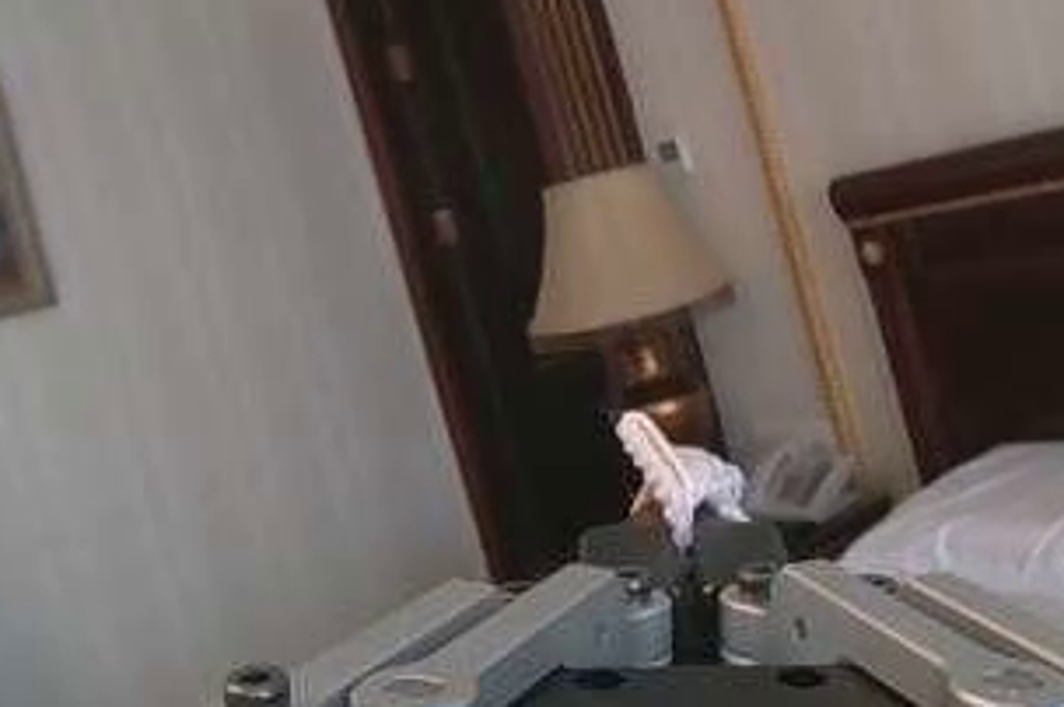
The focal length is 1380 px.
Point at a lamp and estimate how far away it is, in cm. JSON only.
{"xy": [631, 260], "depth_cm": 271.7}
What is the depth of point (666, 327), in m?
2.896
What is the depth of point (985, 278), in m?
2.394
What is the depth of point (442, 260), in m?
3.928
